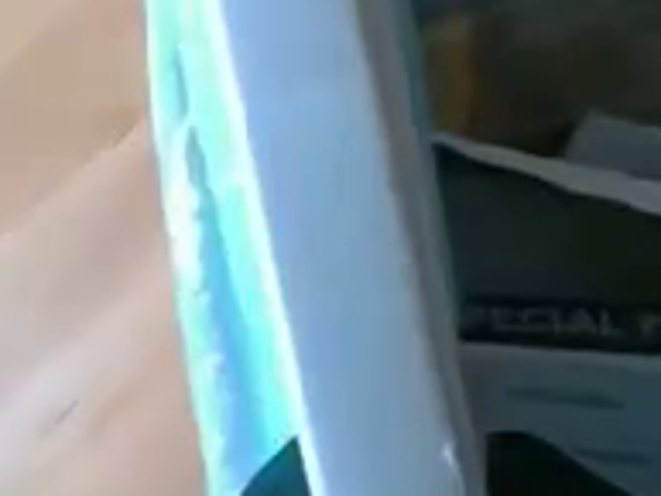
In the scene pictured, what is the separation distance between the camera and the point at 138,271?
388 millimetres

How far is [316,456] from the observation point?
76 mm

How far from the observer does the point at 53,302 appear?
0.384 metres

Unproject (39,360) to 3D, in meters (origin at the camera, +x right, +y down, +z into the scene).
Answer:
(-0.101, 0.039, 0.382)

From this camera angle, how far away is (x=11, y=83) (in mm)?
387

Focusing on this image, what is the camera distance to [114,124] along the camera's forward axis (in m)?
0.390

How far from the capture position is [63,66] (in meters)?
0.389

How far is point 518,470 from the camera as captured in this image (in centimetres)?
9.3

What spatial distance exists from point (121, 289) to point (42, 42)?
0.091m

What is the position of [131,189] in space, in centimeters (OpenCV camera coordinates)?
(-7.0, -2.0, 38.9)

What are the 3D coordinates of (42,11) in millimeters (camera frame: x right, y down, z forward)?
(-101, -83, 389)

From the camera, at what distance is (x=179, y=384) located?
0.386 metres

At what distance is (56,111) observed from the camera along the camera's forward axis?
388 mm
